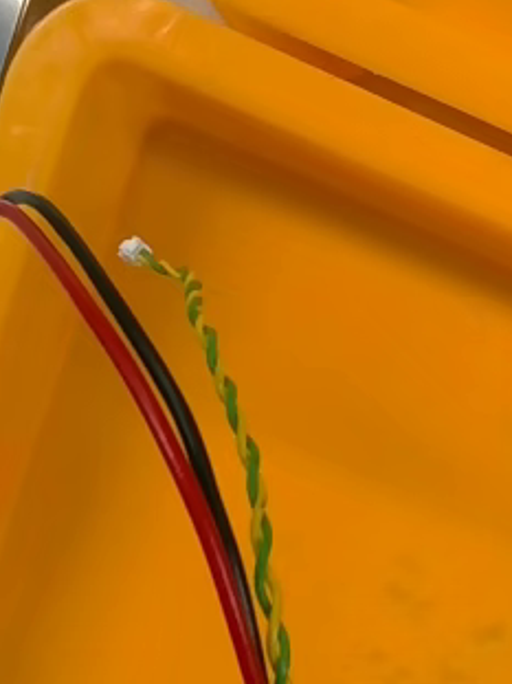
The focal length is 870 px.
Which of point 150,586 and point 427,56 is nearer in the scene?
point 427,56

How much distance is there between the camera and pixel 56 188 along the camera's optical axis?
208 millimetres

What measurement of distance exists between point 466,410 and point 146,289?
0.106m

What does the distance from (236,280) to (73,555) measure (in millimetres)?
106

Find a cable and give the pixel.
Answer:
[260,678]

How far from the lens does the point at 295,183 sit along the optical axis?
0.868ft

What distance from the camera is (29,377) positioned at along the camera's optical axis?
250 mm

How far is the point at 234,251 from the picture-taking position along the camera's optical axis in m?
0.269

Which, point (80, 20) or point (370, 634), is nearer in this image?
point (80, 20)

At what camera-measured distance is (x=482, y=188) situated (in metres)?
0.199

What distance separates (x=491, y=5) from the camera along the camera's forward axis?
25.5cm

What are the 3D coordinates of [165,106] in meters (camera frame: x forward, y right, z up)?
(0.232, -0.023, 0.060)

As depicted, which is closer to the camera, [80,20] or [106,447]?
[80,20]

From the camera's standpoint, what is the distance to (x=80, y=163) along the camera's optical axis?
218 mm

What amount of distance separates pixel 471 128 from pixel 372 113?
2.3 cm

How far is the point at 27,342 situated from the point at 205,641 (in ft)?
0.396

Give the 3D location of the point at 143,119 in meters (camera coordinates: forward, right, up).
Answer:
(0.255, -0.032, 0.062)

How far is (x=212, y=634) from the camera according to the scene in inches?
11.22
